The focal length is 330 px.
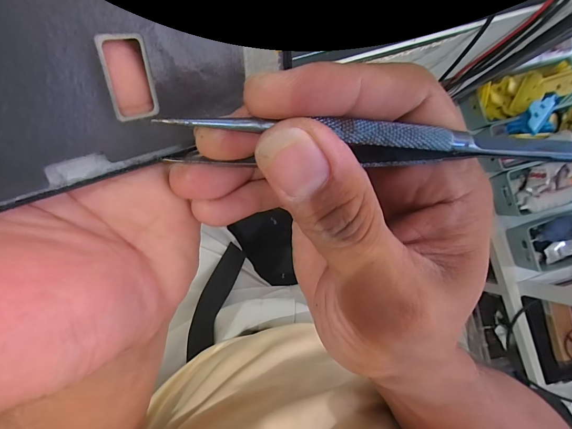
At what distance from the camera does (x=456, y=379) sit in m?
0.158

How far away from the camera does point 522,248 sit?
29.01 inches

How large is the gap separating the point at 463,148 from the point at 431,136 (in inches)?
0.41

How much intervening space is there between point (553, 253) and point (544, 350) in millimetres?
234

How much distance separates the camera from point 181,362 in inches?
14.01

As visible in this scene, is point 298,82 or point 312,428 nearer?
point 298,82

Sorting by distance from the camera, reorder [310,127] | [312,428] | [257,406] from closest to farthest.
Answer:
[310,127]
[312,428]
[257,406]

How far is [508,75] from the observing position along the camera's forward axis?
2.314 feet

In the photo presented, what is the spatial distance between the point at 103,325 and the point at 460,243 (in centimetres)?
10.7

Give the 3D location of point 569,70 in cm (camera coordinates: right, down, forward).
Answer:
(55.7, -28.4, 68.6)

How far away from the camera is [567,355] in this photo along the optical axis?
30.11 inches

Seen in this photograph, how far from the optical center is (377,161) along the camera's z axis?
3.92 inches

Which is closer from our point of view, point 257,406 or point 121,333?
point 121,333

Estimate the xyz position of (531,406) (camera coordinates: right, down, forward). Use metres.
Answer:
(0.171, 0.135, 0.243)

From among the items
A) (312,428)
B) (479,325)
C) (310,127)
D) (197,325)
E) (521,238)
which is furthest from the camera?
(479,325)

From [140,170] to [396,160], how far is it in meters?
0.075

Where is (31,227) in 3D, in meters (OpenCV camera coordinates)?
(-0.060, 0.003, 0.076)

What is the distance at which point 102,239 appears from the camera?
0.294 feet

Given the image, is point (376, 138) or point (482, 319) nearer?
point (376, 138)

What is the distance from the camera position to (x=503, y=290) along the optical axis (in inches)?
31.49

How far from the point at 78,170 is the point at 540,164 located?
0.848 meters

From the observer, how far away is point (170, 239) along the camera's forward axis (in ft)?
0.347
